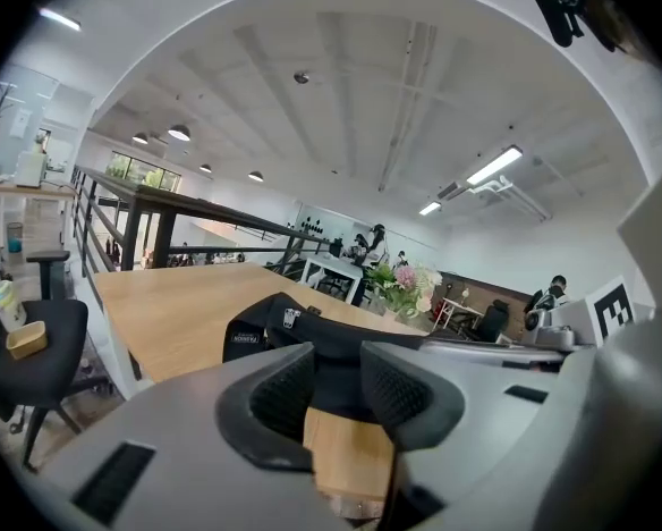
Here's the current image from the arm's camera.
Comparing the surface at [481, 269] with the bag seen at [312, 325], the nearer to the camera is the bag seen at [312, 325].
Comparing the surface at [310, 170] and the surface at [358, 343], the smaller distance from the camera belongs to the surface at [358, 343].
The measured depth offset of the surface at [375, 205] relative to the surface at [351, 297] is 3.12 m.
